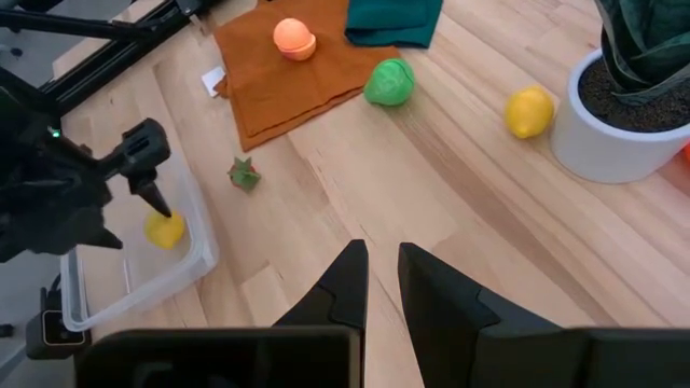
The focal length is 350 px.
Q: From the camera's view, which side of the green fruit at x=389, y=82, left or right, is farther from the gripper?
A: right
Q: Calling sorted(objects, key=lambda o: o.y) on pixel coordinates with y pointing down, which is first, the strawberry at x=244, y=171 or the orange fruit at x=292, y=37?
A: the orange fruit
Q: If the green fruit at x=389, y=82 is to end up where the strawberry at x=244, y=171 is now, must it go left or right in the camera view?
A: left
